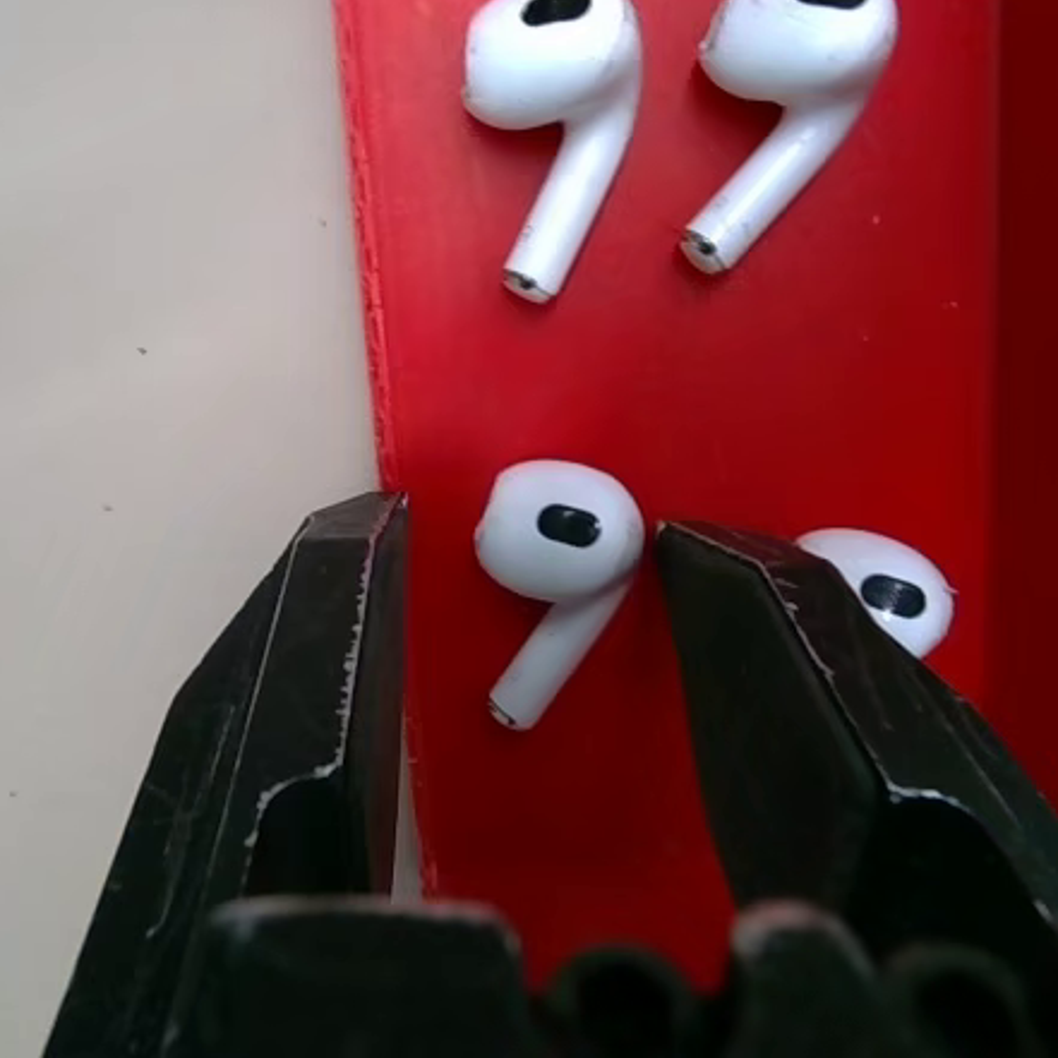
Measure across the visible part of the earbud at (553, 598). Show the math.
True span ~ 1.5 cm
Edge pixels: (485, 572), (610, 620)
Span in pixels = sqrt((610 - 485)**2 + (620 - 572)**2) = 134 px
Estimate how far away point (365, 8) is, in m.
0.101
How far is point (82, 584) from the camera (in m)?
0.111
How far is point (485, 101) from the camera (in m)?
0.094
